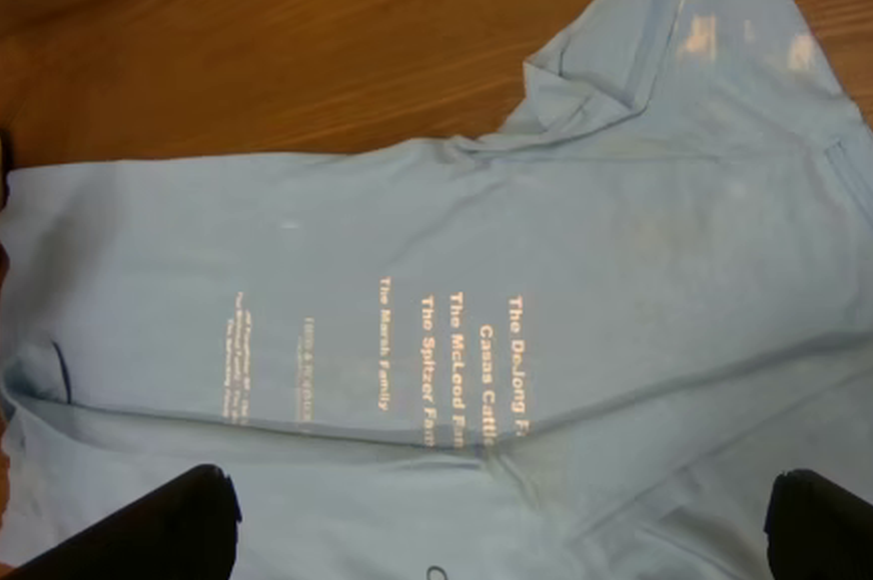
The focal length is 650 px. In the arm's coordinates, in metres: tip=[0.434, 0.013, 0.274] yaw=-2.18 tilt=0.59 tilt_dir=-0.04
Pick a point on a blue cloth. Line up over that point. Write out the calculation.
Blue cloth: at (503, 341)
Spot straight below the gripper: (676, 358)
Error right in the picture ≈ -0.102 m
Error up in the picture ≈ 0.008 m
Picture right, in the arm's axes = (cos(yaw), sin(yaw)) = (cos(-2.18), sin(-2.18)) = (-0.572, -0.820)
Picture up, in the arm's axes = (-sin(yaw), cos(yaw)) = (0.820, -0.572)
Move = error right × picture right + error up × picture up = -0.102 × (-0.572, -0.820) + 0.008 × (0.820, -0.572) = (0.065, 0.079) m
Target = tip + move = (0.434, 0.013) + (0.065, 0.079) = (0.499, 0.092) m
Distance to move = √(0.065² + 0.079²) = 0.102 m
Lined up before the move (within 0.02 m)? 0.102 ≥ 0.02, so no
